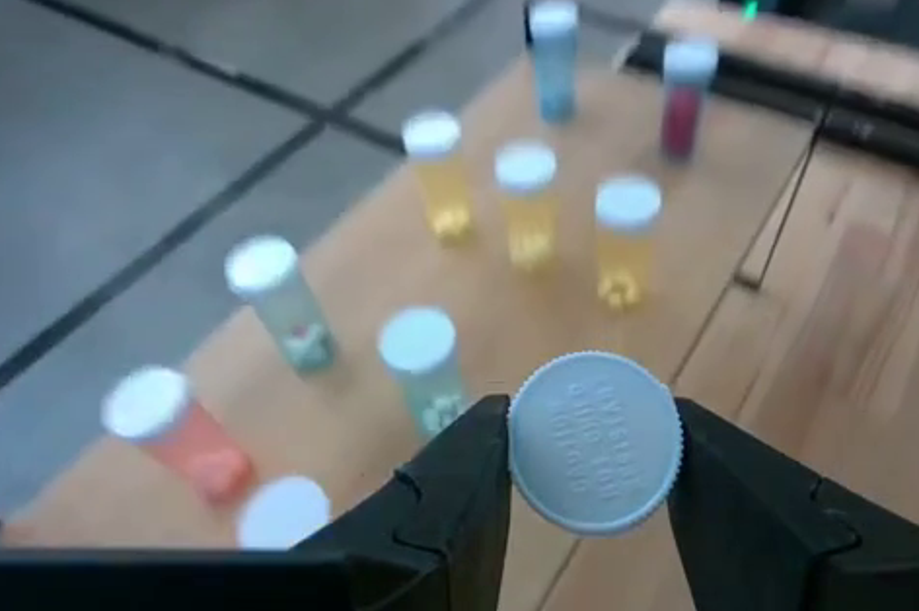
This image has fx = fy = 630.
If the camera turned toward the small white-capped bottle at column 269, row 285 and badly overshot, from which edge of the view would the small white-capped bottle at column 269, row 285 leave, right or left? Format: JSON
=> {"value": "right"}
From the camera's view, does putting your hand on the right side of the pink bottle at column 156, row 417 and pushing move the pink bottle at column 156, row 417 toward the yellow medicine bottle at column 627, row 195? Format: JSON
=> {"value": "no"}
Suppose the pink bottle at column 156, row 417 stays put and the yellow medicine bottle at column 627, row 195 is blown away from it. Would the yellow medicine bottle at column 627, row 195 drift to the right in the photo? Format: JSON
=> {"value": "yes"}
